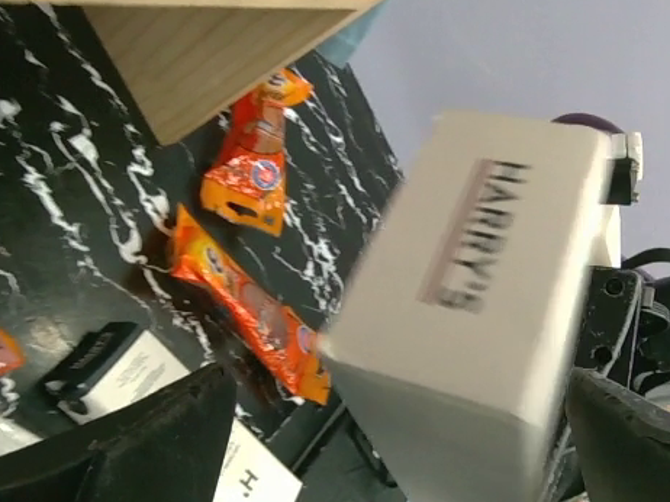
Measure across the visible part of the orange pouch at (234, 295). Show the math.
Physical size ≈ 17.3 cm
Edges: (174, 234), (328, 389)
Size in pixels = √((328 - 174)² + (389 - 234)²) = 218 px
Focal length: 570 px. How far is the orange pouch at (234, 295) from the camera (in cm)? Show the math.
Depth = focal length · physical size / size in pixels = 570 · 17.3 / 218 = 45.2 cm
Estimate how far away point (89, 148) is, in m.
0.390
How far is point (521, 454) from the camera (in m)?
0.086
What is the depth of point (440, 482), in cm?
12.2
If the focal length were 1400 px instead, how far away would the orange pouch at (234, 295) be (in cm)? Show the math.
Depth = focal length · physical size / size in pixels = 1400 · 17.3 / 218 = 111.1 cm
